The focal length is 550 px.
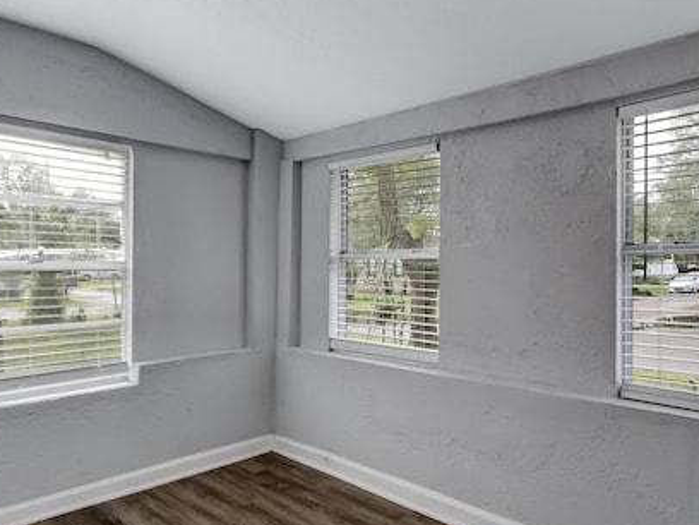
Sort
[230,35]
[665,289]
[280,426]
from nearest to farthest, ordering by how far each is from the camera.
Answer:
1. [665,289]
2. [230,35]
3. [280,426]

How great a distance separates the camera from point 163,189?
362 centimetres

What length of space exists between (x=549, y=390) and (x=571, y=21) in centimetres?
161

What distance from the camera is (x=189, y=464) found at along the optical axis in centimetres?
362

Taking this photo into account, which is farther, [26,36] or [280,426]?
[280,426]

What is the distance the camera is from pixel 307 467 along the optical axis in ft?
12.0

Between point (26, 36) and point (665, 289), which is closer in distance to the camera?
point (665, 289)

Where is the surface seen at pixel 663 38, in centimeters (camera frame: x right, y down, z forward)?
(126, -90, 205)

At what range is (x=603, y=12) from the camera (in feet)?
6.52

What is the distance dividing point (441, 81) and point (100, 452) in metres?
2.79

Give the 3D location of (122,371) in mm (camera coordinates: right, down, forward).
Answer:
(-1368, 666, 3543)

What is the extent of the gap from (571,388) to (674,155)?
1.12 metres

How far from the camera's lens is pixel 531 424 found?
251 centimetres

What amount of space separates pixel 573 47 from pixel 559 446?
5.80 feet

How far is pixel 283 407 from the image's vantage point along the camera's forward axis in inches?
158

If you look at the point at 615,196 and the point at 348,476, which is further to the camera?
the point at 348,476

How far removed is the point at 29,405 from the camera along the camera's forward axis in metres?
3.08

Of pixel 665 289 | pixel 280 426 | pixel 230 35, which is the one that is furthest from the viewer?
pixel 280 426

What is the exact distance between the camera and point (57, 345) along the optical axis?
10.9ft

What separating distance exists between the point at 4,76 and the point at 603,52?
2.92m

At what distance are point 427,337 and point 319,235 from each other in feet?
3.64

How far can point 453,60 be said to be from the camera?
2.56 m

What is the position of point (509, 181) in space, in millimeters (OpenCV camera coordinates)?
(813, -410, 2677)
